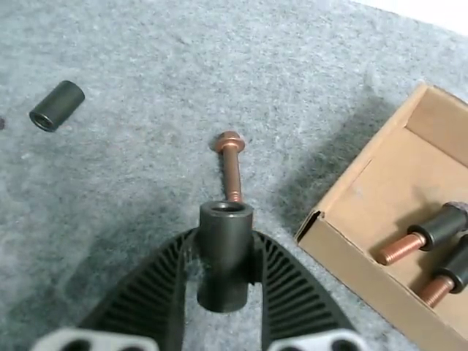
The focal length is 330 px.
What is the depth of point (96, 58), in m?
0.257
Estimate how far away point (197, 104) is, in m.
0.247
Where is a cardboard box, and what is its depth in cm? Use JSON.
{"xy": [344, 219], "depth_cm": 20.8}
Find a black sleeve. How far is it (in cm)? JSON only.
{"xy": [225, 222], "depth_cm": 11.2}
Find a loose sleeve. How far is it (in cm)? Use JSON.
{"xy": [56, 105], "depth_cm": 20.8}
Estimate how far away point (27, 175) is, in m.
0.192
